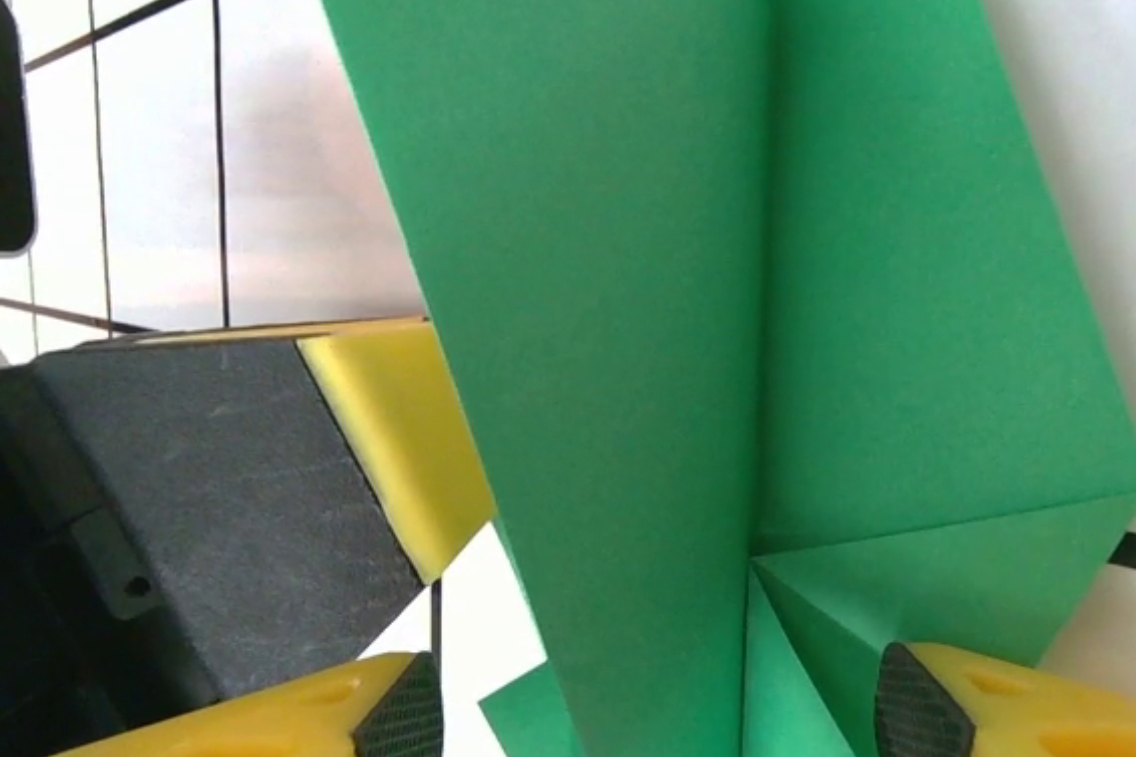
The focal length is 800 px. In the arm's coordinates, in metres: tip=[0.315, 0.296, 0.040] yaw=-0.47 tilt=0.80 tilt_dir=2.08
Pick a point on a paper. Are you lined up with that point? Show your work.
Paper: at (747, 268)
Going straight down, the gripper lands at: (659, 688)
Gap right in the image ≈ 0.008 m
Gap up in the image ≈ 0.049 m
Image right, in the arm's axes = (cos(yaw), sin(yaw)) = (cos(-0.47), sin(-0.47)) = (0.892, -0.453)
Image up, in the arm's axes = (-sin(yaw), cos(yaw)) = (0.453, 0.892)
Move = gap right × image right + gap up × image up = 0.008 × (0.892, -0.453) + 0.049 × (0.453, 0.892) = (0.029, 0.040) m
Goal = tip + move = (0.315, 0.296) + (0.029, 0.040) = (0.344, 0.336) m
Distance to move = √(0.029² + 0.040²) = 0.049 m
Lined up (within 0.02 m)? 0.049 ≥ 0.02, so no
